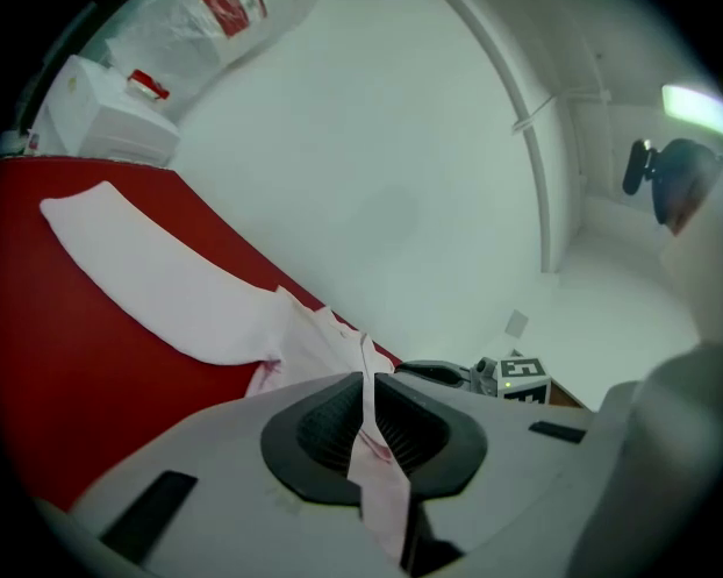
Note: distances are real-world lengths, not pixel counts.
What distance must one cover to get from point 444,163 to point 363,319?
65.9cm

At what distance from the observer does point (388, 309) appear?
0.694 metres

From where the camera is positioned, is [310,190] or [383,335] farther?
[383,335]

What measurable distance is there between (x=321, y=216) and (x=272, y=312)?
12.50 inches

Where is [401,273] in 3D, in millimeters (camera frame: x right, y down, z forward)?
(150, -57, 644)

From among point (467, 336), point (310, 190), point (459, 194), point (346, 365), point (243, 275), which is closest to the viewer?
point (243, 275)

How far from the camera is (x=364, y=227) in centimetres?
53.0

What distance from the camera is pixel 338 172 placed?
439 mm

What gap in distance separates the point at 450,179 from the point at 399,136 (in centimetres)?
25.0

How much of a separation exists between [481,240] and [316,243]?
74.1 cm

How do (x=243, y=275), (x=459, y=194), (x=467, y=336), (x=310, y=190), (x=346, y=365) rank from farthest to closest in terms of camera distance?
(x=467, y=336), (x=459, y=194), (x=310, y=190), (x=346, y=365), (x=243, y=275)

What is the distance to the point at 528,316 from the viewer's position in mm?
1060

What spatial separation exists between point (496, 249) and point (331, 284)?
0.871 metres

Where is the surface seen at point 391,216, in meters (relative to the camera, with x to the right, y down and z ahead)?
(0.095, -0.235, 0.541)

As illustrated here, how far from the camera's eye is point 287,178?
40.5cm

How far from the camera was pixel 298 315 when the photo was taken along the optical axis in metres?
0.343

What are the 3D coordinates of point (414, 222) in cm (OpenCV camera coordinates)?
(18.3, -23.2, 57.4)

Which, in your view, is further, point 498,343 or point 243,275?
point 498,343

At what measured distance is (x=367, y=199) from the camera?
1.628 ft

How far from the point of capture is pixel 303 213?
458mm

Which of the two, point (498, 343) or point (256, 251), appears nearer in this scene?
point (256, 251)

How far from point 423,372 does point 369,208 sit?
46.7 cm

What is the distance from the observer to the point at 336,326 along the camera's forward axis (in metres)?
0.506
